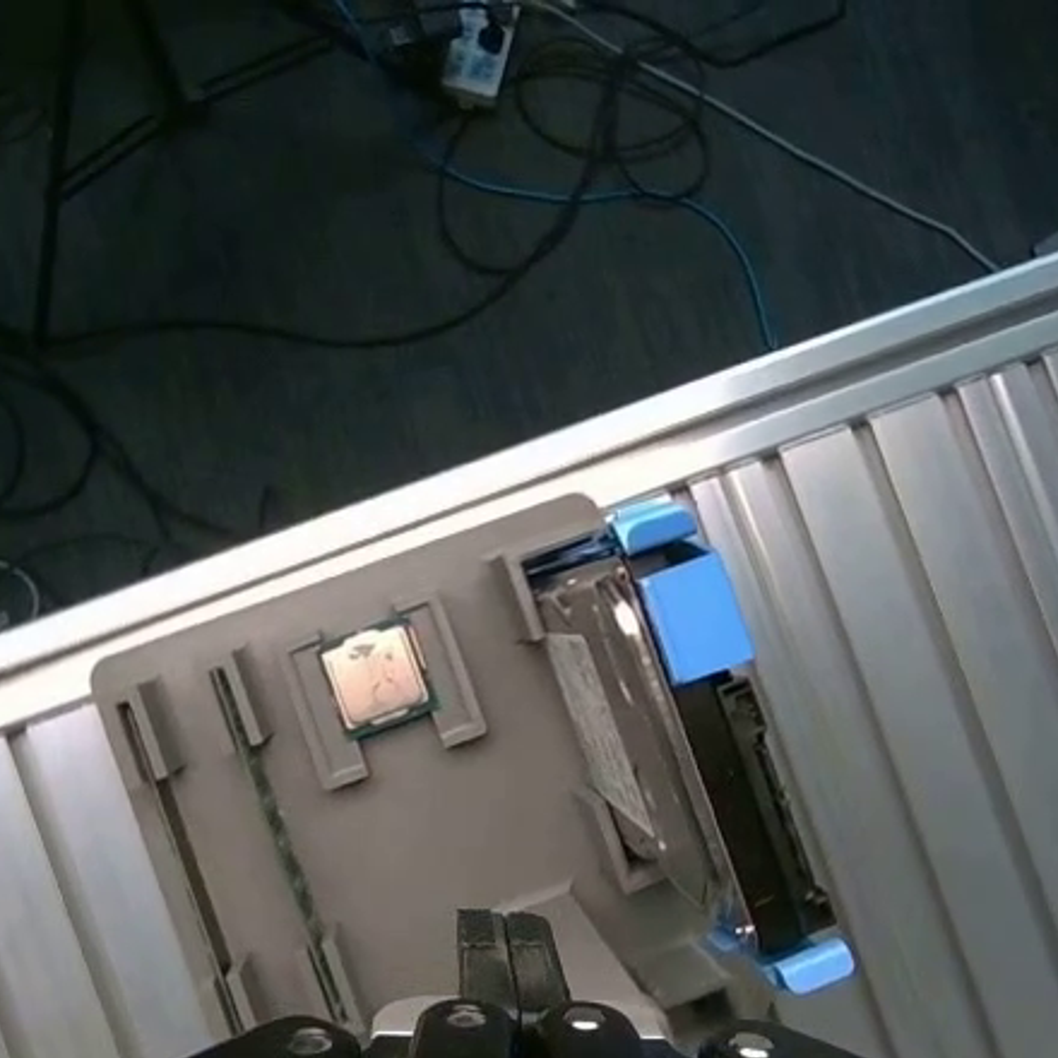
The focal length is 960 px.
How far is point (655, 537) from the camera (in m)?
0.213
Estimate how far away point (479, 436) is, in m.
1.177
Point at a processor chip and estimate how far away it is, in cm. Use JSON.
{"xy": [371, 667], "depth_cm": 35.2}
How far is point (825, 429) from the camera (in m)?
0.381
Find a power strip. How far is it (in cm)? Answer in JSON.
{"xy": [479, 54], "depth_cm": 116.7}
